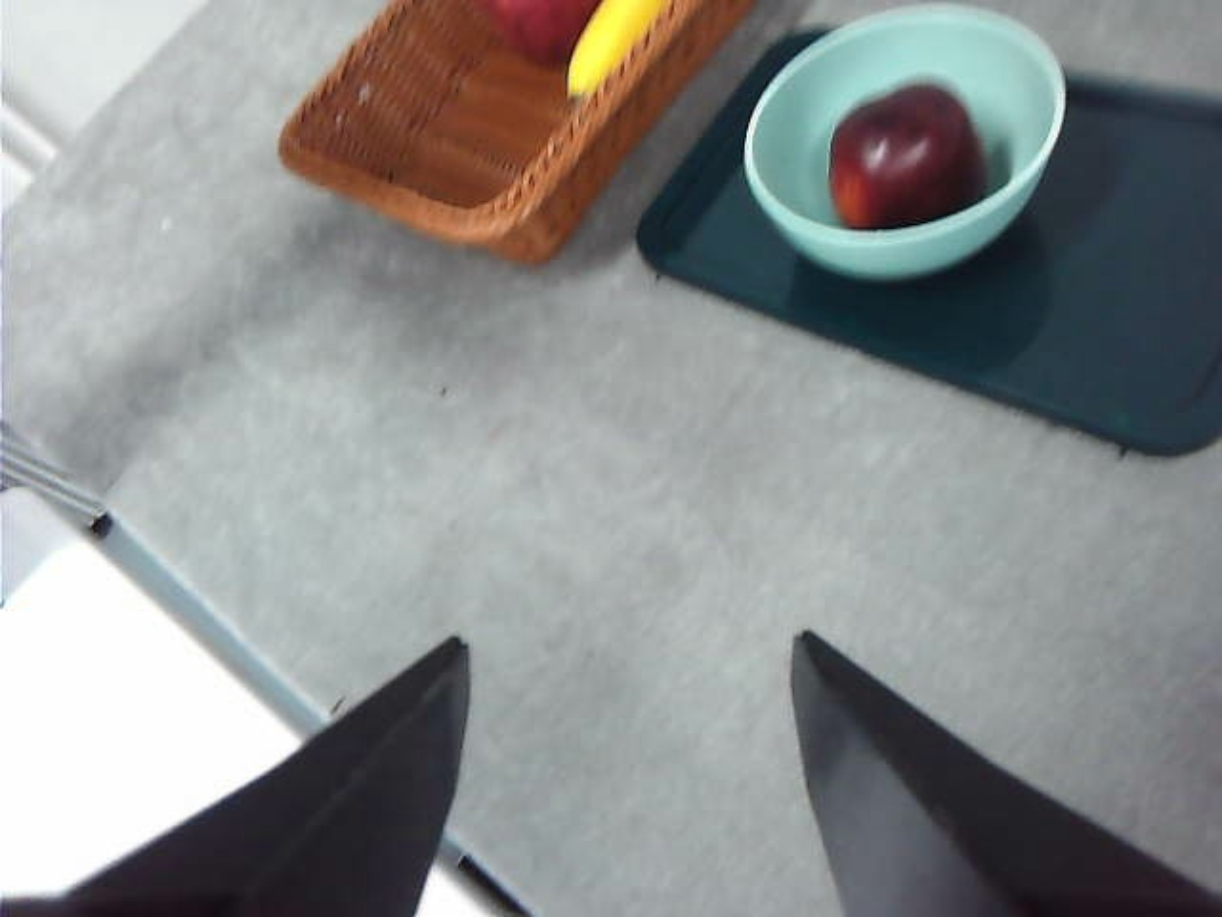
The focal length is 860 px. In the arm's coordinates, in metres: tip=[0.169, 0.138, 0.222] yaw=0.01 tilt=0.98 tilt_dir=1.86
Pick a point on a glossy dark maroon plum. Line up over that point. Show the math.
Glossy dark maroon plum: pixel (907, 157)
Where the gripper would land: (855, 850)
Error right in the image: about 0.060 m
Error up in the image: about 0.237 m
Image right, in the arm's axes = (cos(yaw), sin(yaw)) = (cos(0.01), sin(0.01)) = (1.000, 0.010)
Image up, in the arm's axes = (-sin(yaw), cos(yaw)) = (-0.010, 1.000)
Move = error right * image right + error up * image up = 0.060 * (1.000, 0.010) + 0.237 * (-0.010, 1.000) = (0.058, 0.238) m
Goal = tip + move = (0.169, 0.138) + (0.058, 0.238) = (0.227, 0.376) m
Length of the move = sqrt(0.058^2 + 0.238^2) = 0.245 m
Lined up before the move (within 0.02 m)? 0.245 >= 0.02, so no
